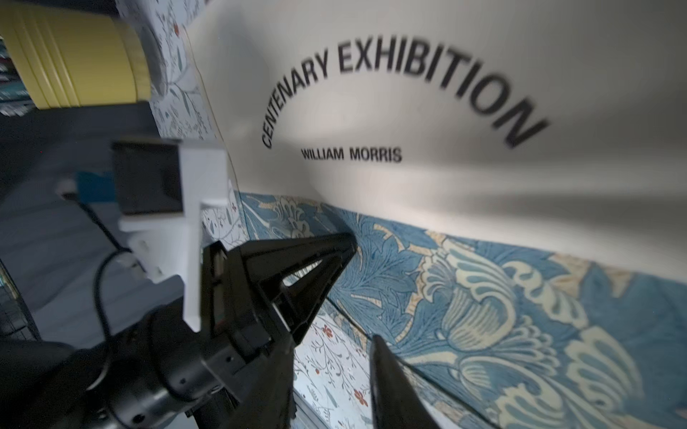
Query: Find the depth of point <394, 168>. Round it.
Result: 6 inches
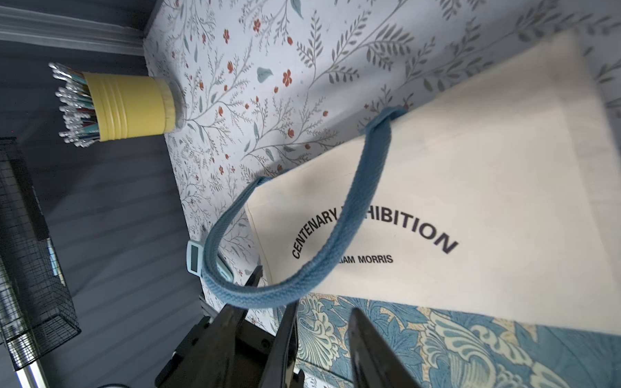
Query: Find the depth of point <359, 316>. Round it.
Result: 4 inches
